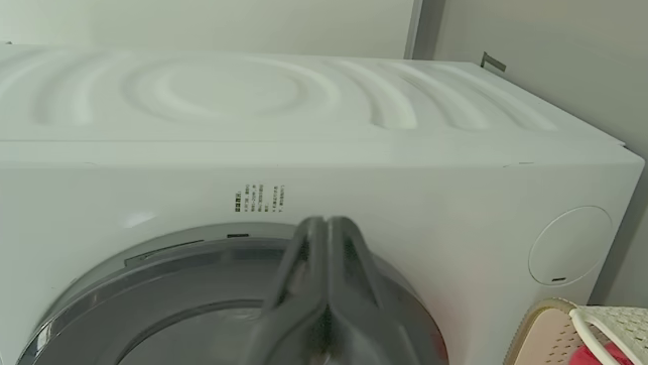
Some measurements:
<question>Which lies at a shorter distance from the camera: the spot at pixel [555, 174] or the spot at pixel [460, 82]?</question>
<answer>The spot at pixel [555, 174]</answer>
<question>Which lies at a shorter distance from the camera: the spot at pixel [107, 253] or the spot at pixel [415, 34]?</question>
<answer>The spot at pixel [107, 253]</answer>
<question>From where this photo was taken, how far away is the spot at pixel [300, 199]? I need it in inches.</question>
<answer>18.2 inches</answer>
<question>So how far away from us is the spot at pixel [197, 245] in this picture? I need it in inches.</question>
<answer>16.9 inches</answer>
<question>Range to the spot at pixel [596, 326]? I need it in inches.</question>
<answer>18.5 inches</answer>
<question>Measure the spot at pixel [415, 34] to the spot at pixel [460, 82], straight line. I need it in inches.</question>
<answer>13.5 inches</answer>
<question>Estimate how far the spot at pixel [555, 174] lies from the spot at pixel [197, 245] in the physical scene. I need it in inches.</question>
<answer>13.7 inches</answer>
